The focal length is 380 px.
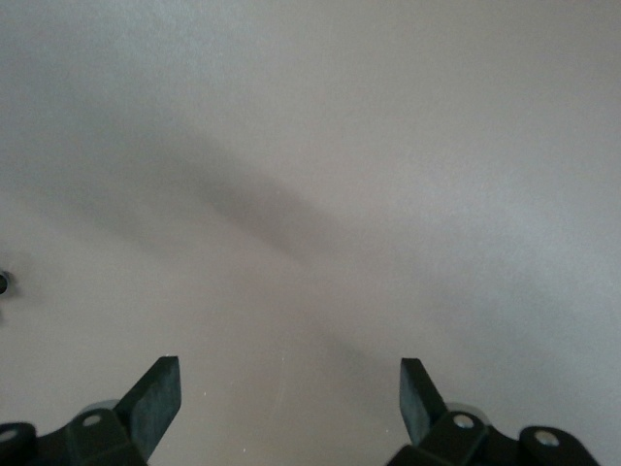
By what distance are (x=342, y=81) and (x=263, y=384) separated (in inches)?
8.83

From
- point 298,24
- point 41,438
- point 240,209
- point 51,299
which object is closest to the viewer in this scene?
point 41,438

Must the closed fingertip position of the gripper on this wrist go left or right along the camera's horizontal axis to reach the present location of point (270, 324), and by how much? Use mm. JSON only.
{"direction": "left", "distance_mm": 21}

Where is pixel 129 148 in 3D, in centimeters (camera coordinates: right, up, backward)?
(-12.1, 5.9, -24.7)

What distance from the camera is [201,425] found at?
298 millimetres

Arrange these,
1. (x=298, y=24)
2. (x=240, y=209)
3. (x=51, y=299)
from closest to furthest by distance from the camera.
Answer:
(x=298, y=24) < (x=240, y=209) < (x=51, y=299)

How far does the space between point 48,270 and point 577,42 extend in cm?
38.0

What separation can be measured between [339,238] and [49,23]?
0.738 feet

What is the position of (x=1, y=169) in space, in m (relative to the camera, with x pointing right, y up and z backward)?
(-0.211, 0.046, -0.252)

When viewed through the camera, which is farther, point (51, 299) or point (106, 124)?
point (51, 299)

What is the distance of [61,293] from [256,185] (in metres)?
0.167

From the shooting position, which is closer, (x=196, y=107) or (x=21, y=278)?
(x=196, y=107)

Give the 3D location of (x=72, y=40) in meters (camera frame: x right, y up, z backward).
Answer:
(-0.150, 0.122, -0.232)

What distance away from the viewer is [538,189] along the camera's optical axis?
246mm

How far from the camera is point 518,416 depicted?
11.34 inches

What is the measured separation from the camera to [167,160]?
0.813ft

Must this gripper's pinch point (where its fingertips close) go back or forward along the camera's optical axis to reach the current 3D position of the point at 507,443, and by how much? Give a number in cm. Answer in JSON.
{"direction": "back", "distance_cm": 6.2}

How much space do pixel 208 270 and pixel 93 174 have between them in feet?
0.327

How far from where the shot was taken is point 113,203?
256 millimetres

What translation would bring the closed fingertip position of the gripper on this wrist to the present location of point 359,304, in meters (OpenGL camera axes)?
(0.043, 0.014, -0.105)

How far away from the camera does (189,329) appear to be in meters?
0.278

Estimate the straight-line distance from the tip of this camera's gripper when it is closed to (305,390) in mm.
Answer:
135

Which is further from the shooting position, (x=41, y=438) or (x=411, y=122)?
(x=411, y=122)

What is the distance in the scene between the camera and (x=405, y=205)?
0.251 m

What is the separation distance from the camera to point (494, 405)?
0.939ft

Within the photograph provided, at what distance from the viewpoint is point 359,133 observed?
0.240 m

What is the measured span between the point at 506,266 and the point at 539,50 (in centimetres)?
13.7
